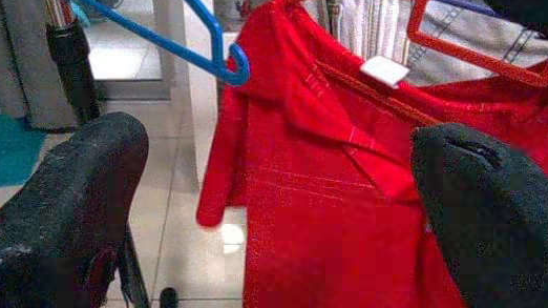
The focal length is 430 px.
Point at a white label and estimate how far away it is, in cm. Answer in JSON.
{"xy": [387, 72], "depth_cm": 28.8}
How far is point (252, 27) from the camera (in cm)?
33.1
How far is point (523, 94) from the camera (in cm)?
25.1
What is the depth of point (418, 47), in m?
0.333
